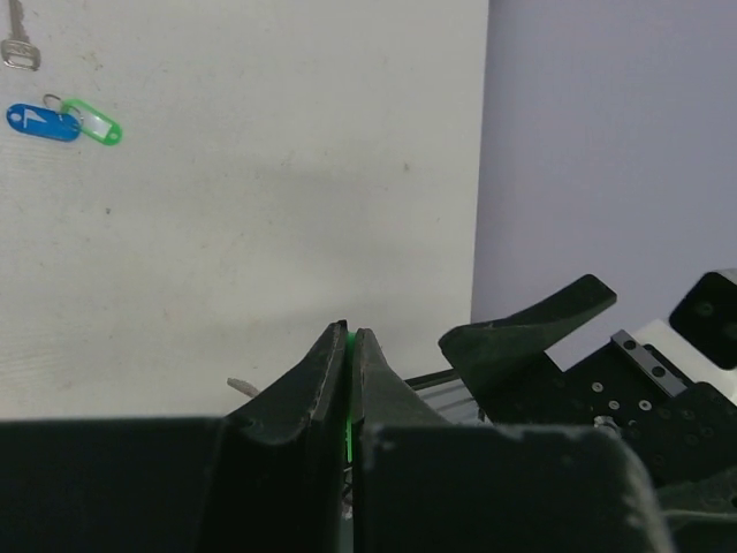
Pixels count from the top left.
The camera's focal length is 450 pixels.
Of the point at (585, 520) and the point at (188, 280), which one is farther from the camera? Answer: The point at (188, 280), by depth.
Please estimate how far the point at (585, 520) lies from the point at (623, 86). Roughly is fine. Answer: It's about 79 cm.
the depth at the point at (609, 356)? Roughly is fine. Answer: I'd estimate 26 cm.
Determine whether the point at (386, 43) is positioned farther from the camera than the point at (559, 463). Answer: yes
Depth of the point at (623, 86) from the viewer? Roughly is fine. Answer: Maybe 66 cm.
